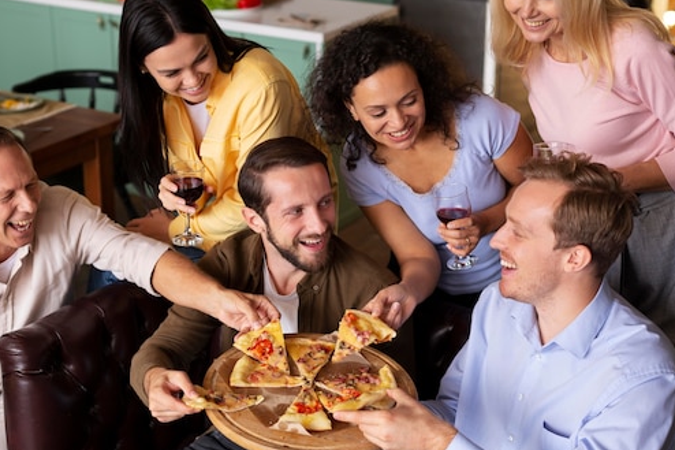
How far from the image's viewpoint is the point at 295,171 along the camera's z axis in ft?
8.31

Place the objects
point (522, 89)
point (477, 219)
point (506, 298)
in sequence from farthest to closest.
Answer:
point (522, 89) → point (477, 219) → point (506, 298)

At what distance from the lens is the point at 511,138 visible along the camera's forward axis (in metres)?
2.79

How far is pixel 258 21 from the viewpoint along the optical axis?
5.34 metres

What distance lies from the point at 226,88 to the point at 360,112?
44 centimetres

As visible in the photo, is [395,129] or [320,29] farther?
[320,29]

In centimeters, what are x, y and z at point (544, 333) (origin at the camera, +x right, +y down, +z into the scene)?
(42, 22, 222)

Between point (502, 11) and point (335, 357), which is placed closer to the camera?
point (335, 357)

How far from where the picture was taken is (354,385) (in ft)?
7.54

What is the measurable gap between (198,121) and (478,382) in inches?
46.1

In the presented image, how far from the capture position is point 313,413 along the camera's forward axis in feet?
7.30

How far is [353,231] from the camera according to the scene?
5466 mm

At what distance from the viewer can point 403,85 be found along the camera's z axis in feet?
8.65

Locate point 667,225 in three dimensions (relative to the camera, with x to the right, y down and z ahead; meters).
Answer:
(0.83, 0.00, 2.75)

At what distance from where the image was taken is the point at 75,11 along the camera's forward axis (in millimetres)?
5788

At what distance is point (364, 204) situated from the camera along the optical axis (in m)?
2.86

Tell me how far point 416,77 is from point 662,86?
0.59 m

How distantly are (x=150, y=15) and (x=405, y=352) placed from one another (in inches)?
42.4

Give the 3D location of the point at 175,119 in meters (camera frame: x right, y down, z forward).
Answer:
(-0.46, -0.30, 3.03)

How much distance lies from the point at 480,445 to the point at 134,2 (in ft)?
4.68

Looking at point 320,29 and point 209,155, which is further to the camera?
point 320,29

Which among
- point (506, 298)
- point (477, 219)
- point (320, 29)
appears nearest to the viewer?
point (506, 298)

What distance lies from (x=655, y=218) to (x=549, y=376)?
77 centimetres
